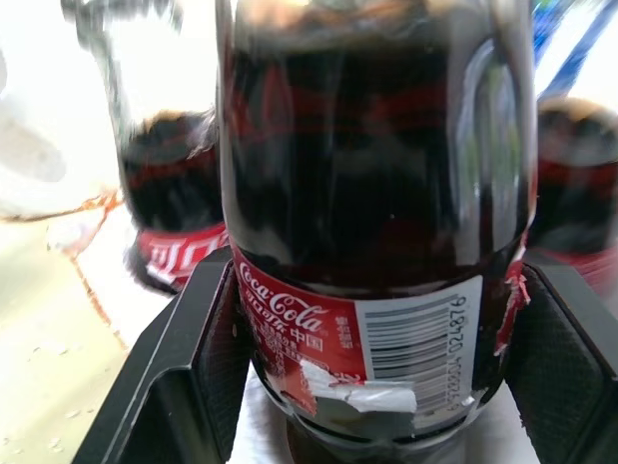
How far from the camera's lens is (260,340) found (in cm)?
7.0

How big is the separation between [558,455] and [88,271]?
0.153 metres

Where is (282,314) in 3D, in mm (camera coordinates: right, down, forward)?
(-4, 13, 62)

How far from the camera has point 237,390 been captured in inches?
2.86

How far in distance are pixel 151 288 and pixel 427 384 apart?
11.1 centimetres

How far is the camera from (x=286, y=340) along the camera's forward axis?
0.209 feet

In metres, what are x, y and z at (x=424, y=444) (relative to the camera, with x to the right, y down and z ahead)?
(0.021, 0.038, 0.071)

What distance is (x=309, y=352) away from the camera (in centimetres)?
6.2

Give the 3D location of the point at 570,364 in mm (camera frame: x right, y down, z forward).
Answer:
(41, 21, 61)

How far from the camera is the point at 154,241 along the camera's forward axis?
0.475 ft

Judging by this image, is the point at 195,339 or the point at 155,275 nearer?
the point at 195,339

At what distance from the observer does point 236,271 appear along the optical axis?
69 mm

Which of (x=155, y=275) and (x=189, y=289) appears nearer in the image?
(x=189, y=289)

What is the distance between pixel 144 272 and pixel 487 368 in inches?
4.92

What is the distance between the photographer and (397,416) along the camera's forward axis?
0.065 metres

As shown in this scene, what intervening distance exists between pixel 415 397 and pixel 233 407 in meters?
0.032

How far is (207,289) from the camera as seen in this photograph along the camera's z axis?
0.231 ft

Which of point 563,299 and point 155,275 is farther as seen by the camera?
point 155,275

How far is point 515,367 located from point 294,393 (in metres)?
0.043

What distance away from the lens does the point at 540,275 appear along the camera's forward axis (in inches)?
2.75

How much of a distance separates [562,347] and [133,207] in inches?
5.31
